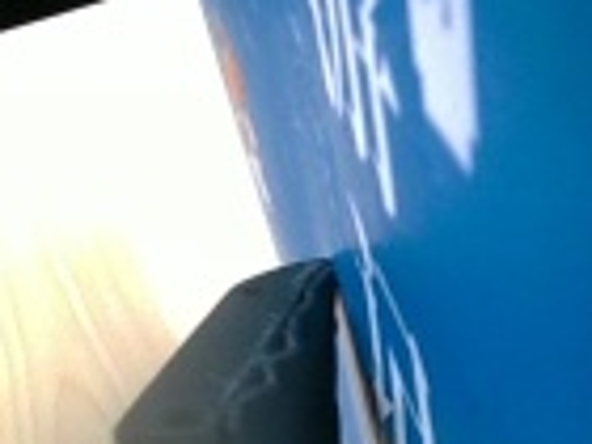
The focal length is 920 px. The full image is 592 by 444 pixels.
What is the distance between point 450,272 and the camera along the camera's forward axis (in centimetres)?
6.9

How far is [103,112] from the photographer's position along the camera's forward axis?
0.50 meters

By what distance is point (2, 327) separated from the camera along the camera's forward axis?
1.176ft

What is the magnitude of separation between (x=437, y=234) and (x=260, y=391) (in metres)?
0.03

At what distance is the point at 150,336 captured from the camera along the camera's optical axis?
333 mm

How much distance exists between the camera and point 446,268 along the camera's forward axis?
6.4cm

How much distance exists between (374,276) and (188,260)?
28.3cm

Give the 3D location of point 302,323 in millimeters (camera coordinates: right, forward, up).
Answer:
(1, 95, -10)

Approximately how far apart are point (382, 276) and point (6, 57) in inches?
21.66

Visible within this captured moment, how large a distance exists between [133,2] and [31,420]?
384 millimetres

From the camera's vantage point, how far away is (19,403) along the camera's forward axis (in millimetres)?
320

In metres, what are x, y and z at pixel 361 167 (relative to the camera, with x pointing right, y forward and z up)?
(0.006, 0.080, 0.005)

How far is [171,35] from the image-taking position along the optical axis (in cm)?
57.0

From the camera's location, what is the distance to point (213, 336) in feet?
0.31
